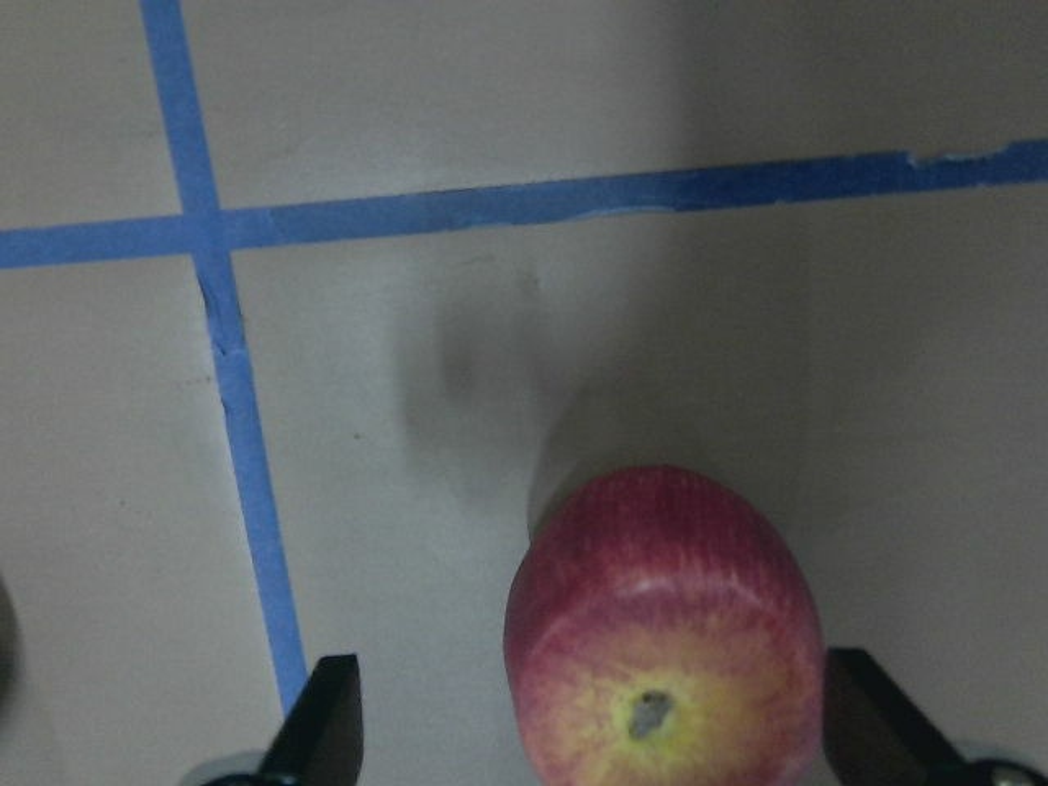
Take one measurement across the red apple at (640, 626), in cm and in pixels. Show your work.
Actual size: about 7.0 cm
Opposite edges: (506, 626), (817, 626)
Size in the image = 817 - 506 = 311 px
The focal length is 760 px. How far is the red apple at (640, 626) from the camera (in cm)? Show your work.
Depth = focal length * actual size / size in the image = 760 * 7.0 / 311 = 17.1 cm
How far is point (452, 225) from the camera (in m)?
0.19
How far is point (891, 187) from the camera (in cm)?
18.5
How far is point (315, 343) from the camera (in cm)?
20.2
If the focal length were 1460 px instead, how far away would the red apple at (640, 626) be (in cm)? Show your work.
Depth = focal length * actual size / size in the image = 1460 * 7.0 / 311 = 32.9 cm
